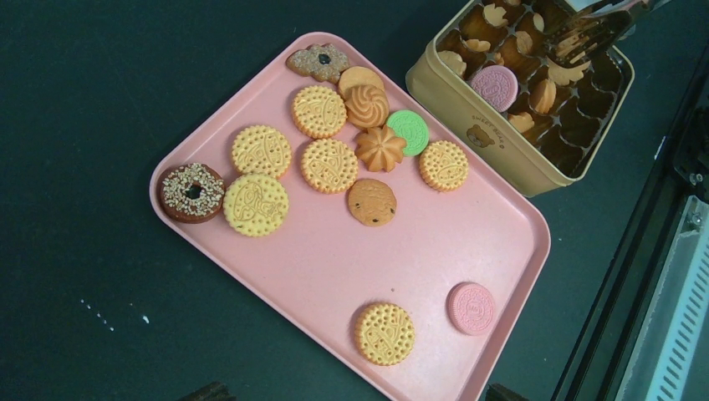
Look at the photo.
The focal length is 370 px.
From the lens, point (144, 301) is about 251 mm away.
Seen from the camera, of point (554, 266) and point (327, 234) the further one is point (554, 266).
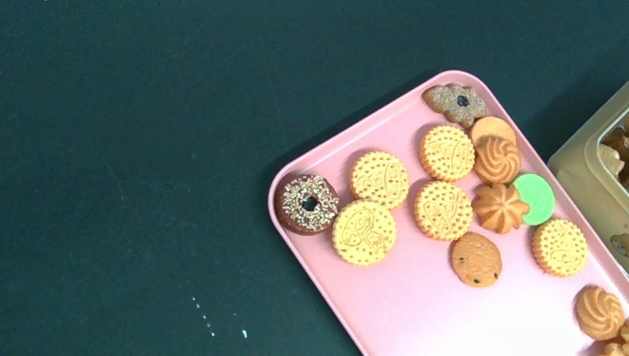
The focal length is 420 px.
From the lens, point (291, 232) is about 298 mm away.
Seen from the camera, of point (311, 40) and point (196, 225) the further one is point (311, 40).
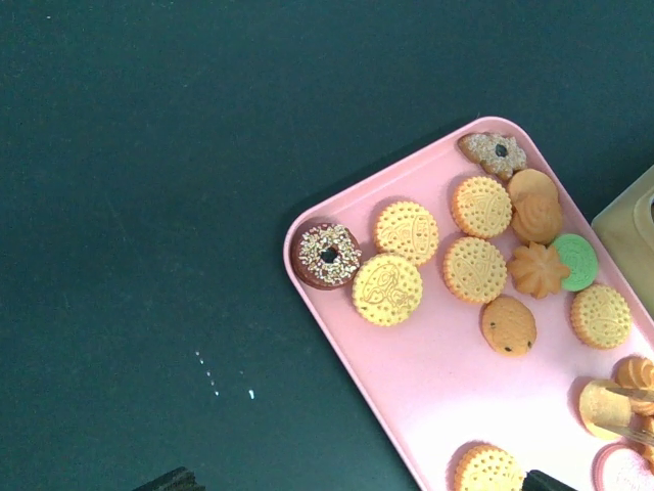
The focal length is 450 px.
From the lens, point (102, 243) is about 282 mm away.
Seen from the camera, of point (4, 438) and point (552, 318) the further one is point (552, 318).
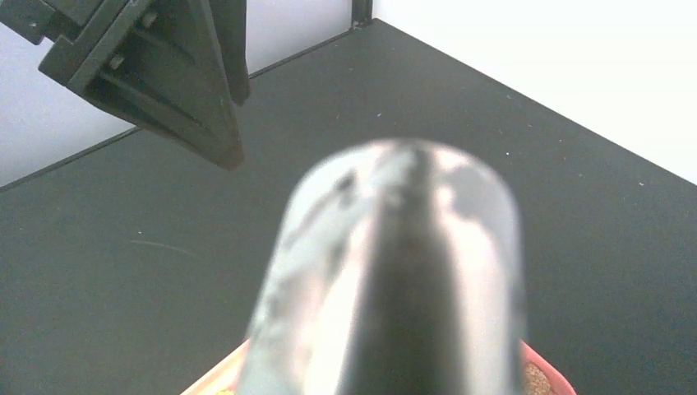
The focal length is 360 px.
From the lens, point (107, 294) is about 330 mm away.
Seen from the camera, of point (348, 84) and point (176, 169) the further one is point (348, 84).
